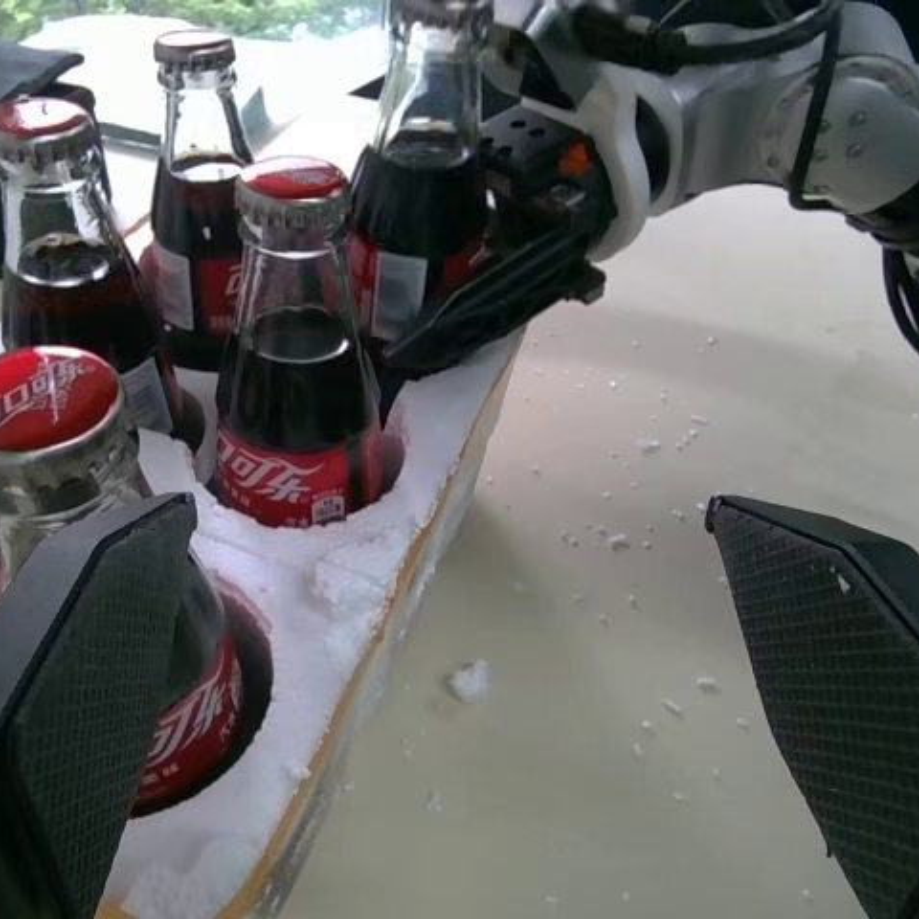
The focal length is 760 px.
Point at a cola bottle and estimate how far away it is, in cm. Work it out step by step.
Pixel: (71, 282)
Edge pixels: (2, 311), (133, 263)
Apparent span = √((133 − 2)² + (311 − 263)²) = 140 px
Actual span ≈ 4.0 cm
Depth = focal length × actual span ÷ apparent span = 760 × 4.0 ÷ 140 = 21.7 cm
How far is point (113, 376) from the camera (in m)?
0.124
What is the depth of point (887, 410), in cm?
42.2
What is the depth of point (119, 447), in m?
0.123
